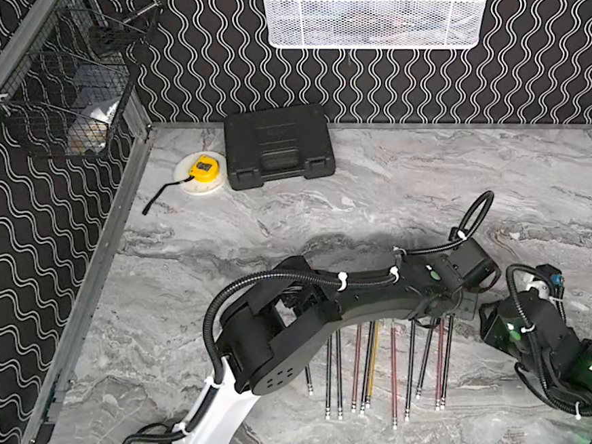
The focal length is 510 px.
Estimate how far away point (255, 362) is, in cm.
52.0
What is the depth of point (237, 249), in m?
1.02
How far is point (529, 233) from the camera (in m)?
1.04
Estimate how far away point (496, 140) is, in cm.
120.8
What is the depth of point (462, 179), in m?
1.13
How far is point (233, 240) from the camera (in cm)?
103.3
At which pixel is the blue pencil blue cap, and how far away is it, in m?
(412, 341), 0.897 m
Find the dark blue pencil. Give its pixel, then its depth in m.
(368, 354), 0.879 m
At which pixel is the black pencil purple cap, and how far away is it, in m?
(447, 324), 0.917 m
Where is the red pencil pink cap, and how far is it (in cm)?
(359, 329), 91.0 cm
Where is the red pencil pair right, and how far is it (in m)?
(442, 329), 0.912 m
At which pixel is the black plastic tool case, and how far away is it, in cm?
(260, 145), 111.8 cm
